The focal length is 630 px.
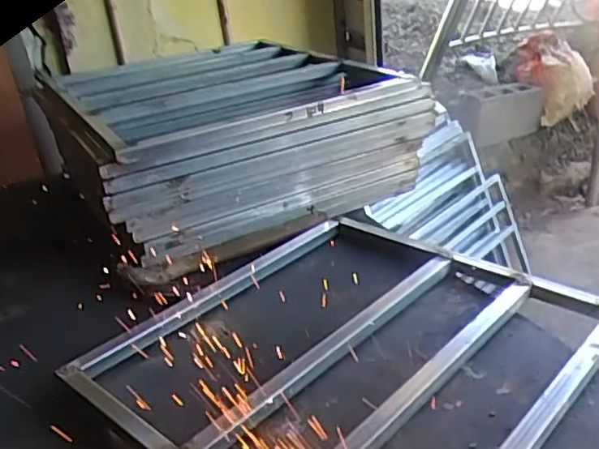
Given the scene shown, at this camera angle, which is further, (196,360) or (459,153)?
(459,153)

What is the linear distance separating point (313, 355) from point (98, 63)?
1.097m

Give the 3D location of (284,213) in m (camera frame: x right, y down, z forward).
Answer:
(-0.023, -0.017, 0.969)

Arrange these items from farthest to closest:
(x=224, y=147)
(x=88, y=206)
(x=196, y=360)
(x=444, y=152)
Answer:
(x=444, y=152)
(x=88, y=206)
(x=224, y=147)
(x=196, y=360)

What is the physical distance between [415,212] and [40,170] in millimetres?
1094

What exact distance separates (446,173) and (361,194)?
3.532ft

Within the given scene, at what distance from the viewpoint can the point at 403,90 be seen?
3.180ft

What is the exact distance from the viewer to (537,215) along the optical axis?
254.0cm

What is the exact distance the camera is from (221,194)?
902 millimetres

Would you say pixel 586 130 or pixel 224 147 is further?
pixel 586 130

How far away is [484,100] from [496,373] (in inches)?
78.93

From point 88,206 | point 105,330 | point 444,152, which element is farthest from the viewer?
point 444,152

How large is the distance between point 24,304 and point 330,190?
1.570 feet

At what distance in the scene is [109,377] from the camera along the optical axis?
0.673 m

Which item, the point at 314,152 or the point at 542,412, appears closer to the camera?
the point at 542,412

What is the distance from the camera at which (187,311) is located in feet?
2.528

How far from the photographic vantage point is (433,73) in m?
2.665

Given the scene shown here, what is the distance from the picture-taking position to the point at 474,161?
6.905 feet

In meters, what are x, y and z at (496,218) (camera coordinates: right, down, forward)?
(0.667, -0.021, 2.121)

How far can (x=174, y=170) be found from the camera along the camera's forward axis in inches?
33.28

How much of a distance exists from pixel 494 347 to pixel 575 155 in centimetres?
222.8

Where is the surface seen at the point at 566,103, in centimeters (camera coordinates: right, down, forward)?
(114.9, -52.1, 268.9)

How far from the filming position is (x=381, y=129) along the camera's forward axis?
0.994 meters
